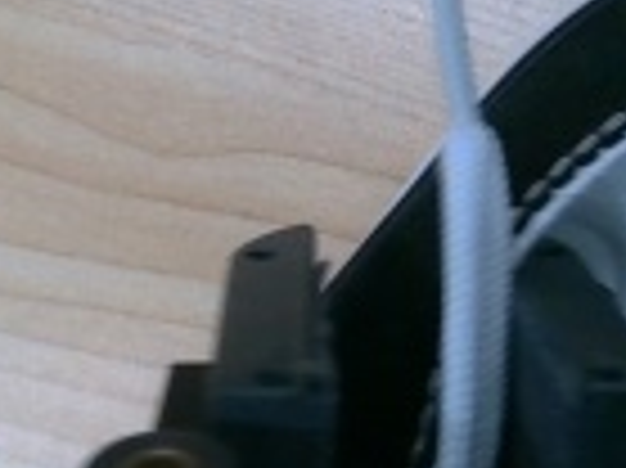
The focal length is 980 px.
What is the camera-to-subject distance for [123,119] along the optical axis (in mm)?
160

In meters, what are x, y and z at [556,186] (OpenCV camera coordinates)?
(0.023, -0.004, 0.092)

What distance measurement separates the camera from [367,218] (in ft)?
0.510

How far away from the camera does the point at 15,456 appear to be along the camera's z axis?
6.12 inches

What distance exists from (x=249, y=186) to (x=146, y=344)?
0.030 meters

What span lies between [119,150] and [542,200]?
0.282 feet

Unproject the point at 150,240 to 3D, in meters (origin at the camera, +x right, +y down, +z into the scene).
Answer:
(-0.026, 0.001, 0.157)

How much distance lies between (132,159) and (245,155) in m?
0.018

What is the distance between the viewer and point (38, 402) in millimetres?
156

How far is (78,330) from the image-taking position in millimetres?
157

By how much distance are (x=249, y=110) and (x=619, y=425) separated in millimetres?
96

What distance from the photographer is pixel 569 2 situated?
0.515ft

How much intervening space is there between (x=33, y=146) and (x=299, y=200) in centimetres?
4.5

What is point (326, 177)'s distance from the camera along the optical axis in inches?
6.17

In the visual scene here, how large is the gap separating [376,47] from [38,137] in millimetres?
57

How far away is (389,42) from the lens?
0.519 feet

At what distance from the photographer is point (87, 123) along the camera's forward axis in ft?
0.525

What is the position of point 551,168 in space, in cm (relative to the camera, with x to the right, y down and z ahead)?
(2.2, -0.6, 9.2)
